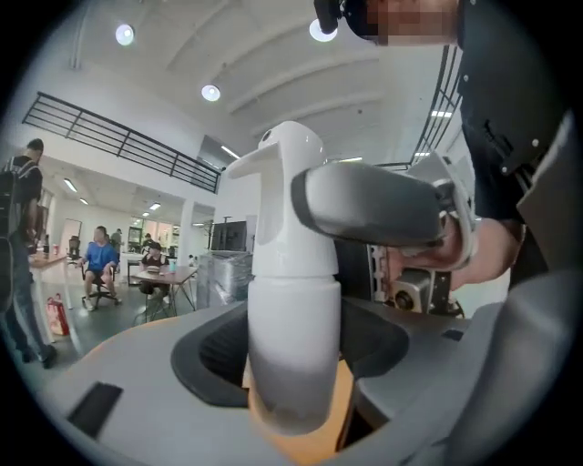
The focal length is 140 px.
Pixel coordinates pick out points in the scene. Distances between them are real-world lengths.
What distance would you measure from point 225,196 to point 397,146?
927.9cm

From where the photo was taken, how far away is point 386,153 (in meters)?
6.668

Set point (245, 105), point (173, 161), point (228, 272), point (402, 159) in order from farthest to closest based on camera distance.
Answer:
point (402, 159) > point (245, 105) > point (173, 161) > point (228, 272)

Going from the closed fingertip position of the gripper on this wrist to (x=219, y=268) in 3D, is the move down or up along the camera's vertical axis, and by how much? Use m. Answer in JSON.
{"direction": "down", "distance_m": 0.465}

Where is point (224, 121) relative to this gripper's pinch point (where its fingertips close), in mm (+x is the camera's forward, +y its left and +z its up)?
(5333, 3313, 5472)

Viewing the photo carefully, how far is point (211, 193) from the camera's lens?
5.295m

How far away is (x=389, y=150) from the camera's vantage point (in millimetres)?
6367

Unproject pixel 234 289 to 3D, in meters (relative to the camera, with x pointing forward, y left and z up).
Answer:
(1.574, 0.703, -0.772)

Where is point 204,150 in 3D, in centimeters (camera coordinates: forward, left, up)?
(656.1, 498.7, 456.8)

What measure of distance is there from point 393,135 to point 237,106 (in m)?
8.007

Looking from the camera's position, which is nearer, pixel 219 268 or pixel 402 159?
pixel 219 268

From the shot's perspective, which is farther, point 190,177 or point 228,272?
point 190,177

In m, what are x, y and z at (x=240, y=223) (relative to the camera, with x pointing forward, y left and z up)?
(3.982, 1.515, 0.166)

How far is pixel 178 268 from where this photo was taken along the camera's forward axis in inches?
86.57

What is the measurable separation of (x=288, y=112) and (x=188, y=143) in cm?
471.6

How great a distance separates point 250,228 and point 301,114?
586.6 cm

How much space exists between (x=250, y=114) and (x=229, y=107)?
3.754ft

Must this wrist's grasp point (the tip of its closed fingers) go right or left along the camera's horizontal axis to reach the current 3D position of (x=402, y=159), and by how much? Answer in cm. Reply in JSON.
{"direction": "right", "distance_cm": 683.9}

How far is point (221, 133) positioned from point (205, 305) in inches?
287.18

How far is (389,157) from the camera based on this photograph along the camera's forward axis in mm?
6794

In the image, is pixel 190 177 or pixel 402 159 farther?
pixel 402 159

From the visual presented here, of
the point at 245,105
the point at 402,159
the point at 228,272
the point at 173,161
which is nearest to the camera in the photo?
the point at 228,272

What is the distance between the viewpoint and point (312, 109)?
5014 mm

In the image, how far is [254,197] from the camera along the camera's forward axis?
175.40 inches

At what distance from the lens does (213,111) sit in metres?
4.770

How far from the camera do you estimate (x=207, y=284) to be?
167.0 centimetres

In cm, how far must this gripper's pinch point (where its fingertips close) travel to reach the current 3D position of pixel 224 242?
434.5
